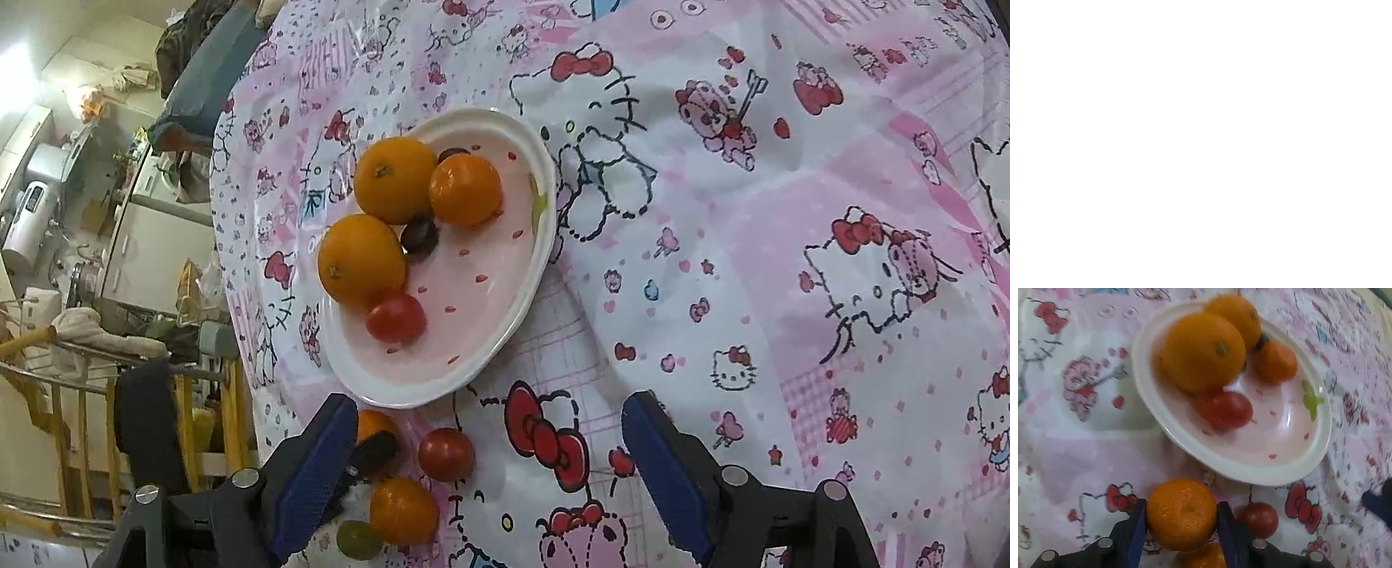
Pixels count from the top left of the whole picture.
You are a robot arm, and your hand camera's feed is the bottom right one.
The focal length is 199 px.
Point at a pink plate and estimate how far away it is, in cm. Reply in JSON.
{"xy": [1303, 455], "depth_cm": 14.6}
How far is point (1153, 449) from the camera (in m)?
0.139
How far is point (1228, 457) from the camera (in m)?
0.133
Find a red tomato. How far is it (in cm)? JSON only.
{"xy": [1227, 410], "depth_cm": 13.4}
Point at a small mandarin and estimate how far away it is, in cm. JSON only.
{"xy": [1182, 512], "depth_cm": 10.0}
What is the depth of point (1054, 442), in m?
0.115
